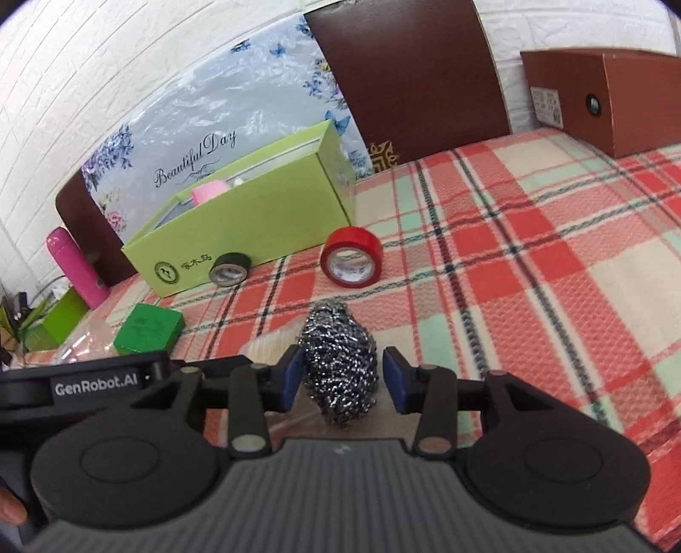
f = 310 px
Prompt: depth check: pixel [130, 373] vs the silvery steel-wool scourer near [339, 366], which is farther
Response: The silvery steel-wool scourer near [339, 366]

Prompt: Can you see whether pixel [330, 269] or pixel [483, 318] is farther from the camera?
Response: Pixel [330, 269]

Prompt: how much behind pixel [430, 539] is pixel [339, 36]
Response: ~27.9 cm

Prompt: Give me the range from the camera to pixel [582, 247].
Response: ~17.6 cm

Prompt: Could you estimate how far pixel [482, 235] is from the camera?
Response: ~22.9 cm

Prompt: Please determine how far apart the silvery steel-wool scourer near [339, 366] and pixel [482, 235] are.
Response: ~16.6 cm

